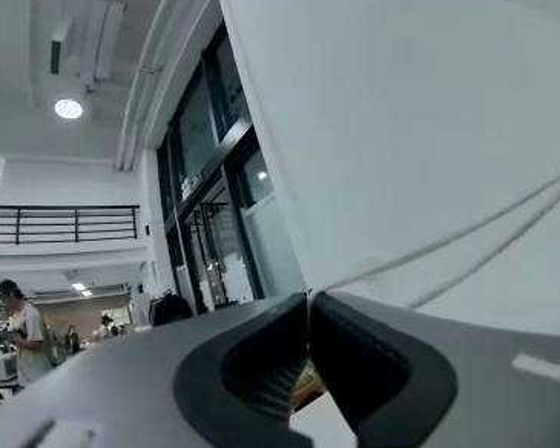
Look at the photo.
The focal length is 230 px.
Question: is there a white wall here
Answer: yep

